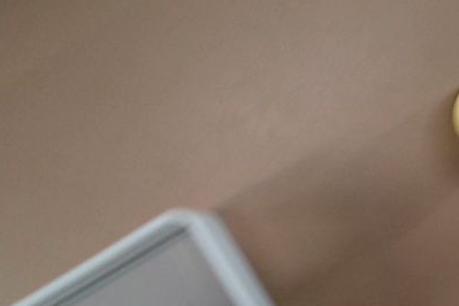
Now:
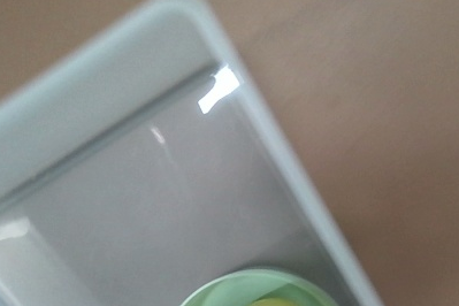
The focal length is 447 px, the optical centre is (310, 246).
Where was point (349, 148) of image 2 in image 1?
[312, 281]
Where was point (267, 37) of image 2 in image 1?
[246, 197]
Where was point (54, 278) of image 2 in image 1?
out of view
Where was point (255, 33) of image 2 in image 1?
[237, 194]
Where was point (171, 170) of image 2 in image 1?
[167, 299]
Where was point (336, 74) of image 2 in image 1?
[301, 224]
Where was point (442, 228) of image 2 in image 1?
out of view
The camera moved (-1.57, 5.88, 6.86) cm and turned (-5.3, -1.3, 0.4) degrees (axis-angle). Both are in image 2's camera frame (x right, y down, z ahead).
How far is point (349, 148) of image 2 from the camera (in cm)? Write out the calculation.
Same point in image 1: (312, 281)
Lens distortion: small
Corrected for the turn = (312, 281) rotated by (5.3, 1.3, -0.4) degrees = (322, 240)
Disparity in y = 240 − 148 = 92 px
Pixels from centre = 240 − 246 = -6 px
Depth = (focal length × move down − pixels from centre × move ahead) ÷ disparity = (447 × 5.88 − (-6) × 6.86) ÷ 92 = (2628.36 − (-41.16)) ÷ 92 = 2669.52 ÷ 92 = 29.0 cm
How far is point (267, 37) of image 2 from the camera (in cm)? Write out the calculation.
Same point in image 1: (246, 197)
Lens distortion: small
Corrected for the turn = (246, 197) rotated by (5.3, 1.3, -0.4) degrees = (255, 155)
Disparity in y = 155 − 37 = 118 px
Pixels from centre = 155 − 246 = -91 px
Depth = (focal length × move down − pixels from centre × move ahead) ÷ disparity = (447 × 5.88 − (-91) × 6.86) ÷ 118 = (2628.36 − (-624.26)) ÷ 118 = 3252.62 ÷ 118 = 27.6 cm
